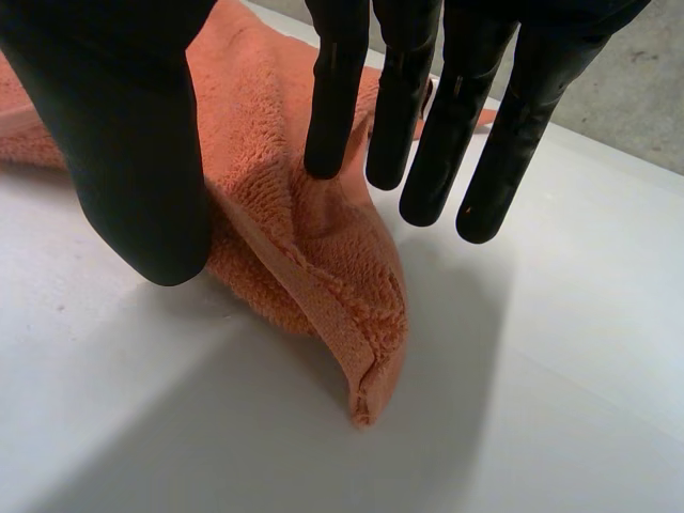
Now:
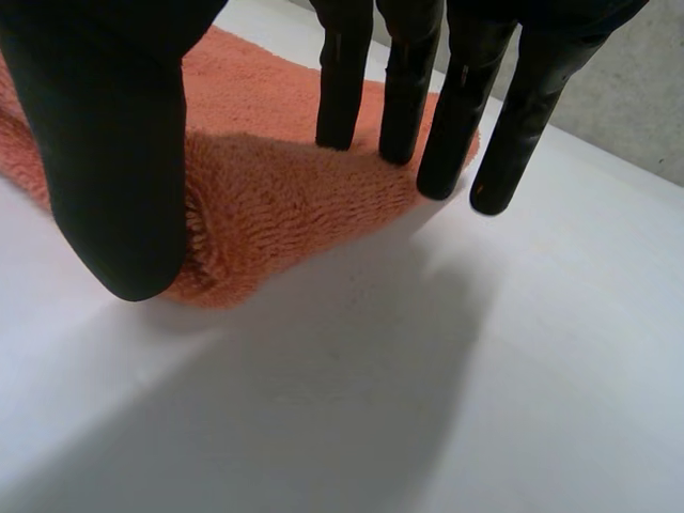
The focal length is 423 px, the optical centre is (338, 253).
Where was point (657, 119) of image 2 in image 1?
[576, 79]
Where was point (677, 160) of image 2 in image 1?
[597, 118]
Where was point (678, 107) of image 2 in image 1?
[592, 66]
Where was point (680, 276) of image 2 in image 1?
[570, 209]
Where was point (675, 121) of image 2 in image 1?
[592, 80]
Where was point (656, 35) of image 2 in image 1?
out of view
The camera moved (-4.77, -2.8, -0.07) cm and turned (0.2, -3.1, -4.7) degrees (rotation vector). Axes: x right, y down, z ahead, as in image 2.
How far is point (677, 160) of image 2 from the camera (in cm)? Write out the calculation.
In image 1: (597, 118)
Lens distortion: small
Corrected for the turn = (597, 118) rotated by (-0.2, 3.1, 4.7) degrees = (640, 138)
Parallax in x = 640 - 677 = -37 px
Pixels from centre = 640 - 338 = 302 px
Depth = (focal length * move right - pixels from centre * move ahead) / parallax = (423 * (-4.77) - 302 * (-0.07)) / (-37) = (-2017.71 - (-21.14)) / (-37) = -1996.57 / (-37) = 54.0 cm
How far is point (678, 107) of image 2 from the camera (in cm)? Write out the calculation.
In image 1: (592, 66)
Lens distortion: small
Corrected for the turn = (592, 66) rotated by (-0.2, 3.1, 4.7) degrees = (639, 84)
Parallax in x = 639 - 678 = -39 px
Pixels from centre = 639 - 338 = 301 px
Depth = (focal length * move right - pixels from centre * move ahead) / parallax = (423 * (-4.77) - 301 * (-0.07)) / (-39) = (-2017.71 - (-21.07)) / (-39) = -1996.64 / (-39) = 51.2 cm
